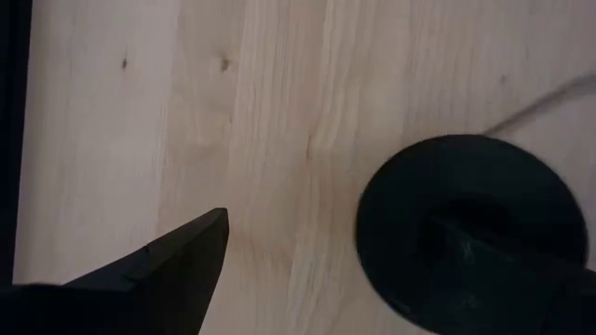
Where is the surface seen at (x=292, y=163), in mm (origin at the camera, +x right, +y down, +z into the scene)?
(-4, -3, 156)

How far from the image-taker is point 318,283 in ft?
0.506

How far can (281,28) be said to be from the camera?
0.156 metres

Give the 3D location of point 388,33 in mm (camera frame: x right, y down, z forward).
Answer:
(41, -64, 140)

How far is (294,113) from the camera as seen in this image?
155 mm

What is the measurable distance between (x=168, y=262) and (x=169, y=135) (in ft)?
0.423

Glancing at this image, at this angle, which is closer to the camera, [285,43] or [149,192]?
[285,43]

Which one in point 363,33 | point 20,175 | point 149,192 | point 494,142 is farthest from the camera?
point 20,175

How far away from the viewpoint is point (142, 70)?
18.4 cm

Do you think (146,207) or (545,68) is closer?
(545,68)

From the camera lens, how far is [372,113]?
14.3cm

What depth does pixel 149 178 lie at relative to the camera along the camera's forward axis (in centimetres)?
18.5

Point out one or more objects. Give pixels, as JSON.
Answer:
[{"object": "puck", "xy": [465, 219]}]

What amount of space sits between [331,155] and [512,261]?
9.2 cm

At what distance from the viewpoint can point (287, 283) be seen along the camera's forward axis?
159mm

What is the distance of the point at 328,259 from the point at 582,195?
0.110 metres

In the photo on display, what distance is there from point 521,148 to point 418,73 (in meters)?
0.053

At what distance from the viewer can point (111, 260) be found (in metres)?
0.197
